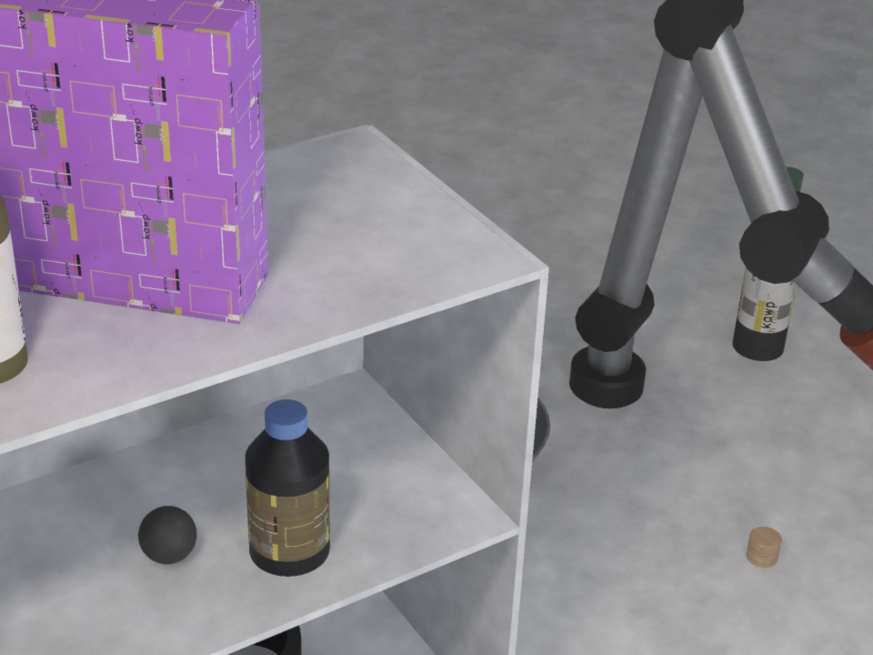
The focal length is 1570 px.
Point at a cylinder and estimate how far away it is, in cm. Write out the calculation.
Pixel: (764, 547)
Opposite edges: (759, 567), (767, 527)
Apparent size = sqrt((767 - 759)^2 + (567 - 527)^2) = 41 px
Physical size ≈ 4.0 cm
Distance = focal length * physical size / apparent size = 1570 * 4.0 / 41 = 153.2 cm
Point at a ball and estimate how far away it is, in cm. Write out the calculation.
Pixel: (167, 535)
Opposite edges: (138, 535), (196, 535)
Apparent size = 196 - 138 = 58 px
Physical size ≈ 4.2 cm
Distance = focal length * physical size / apparent size = 1570 * 4.2 / 58 = 113.7 cm
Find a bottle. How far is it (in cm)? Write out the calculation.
Pixel: (287, 493)
Opposite edges: (246, 489), (328, 487)
Apparent size = sqrt((328 - 246)^2 + (489 - 487)^2) = 82 px
Physical size ≈ 5.8 cm
Distance = focal length * physical size / apparent size = 1570 * 5.8 / 82 = 111.0 cm
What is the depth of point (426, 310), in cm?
103.0
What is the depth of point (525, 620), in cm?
145.6
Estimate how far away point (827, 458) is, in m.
1.670
